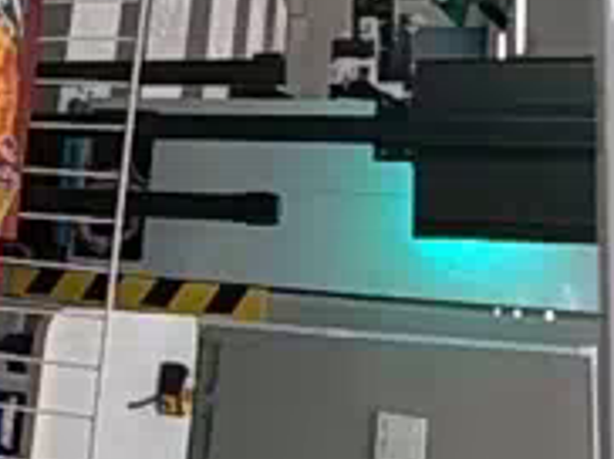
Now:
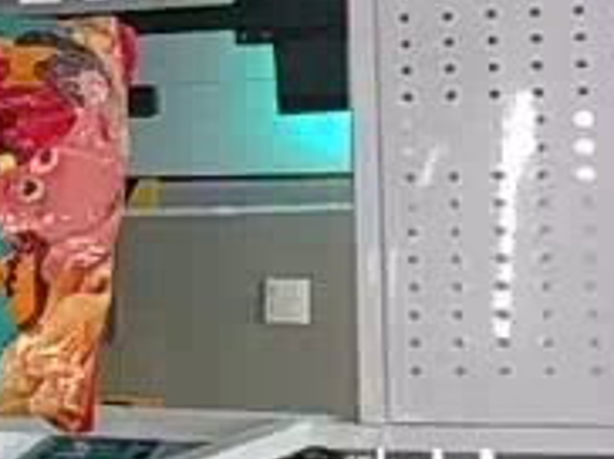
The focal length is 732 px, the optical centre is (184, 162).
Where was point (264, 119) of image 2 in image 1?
[396, 239]
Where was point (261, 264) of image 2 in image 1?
[374, 396]
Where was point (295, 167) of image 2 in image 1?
[427, 292]
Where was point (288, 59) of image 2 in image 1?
[425, 179]
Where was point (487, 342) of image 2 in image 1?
out of view
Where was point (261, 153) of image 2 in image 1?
[389, 274]
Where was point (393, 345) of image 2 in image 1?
out of view
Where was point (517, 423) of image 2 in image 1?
out of view
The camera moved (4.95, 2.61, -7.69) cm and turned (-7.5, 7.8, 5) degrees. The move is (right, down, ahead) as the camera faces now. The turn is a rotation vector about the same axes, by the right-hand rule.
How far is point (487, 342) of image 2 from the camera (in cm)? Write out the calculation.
Match in image 1: out of view, so can't triangulate
Depth by eye ≈ 42.1 cm
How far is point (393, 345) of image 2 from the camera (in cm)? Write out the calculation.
Match in image 1: out of view, so can't triangulate
Depth by eye ≈ 42.9 cm
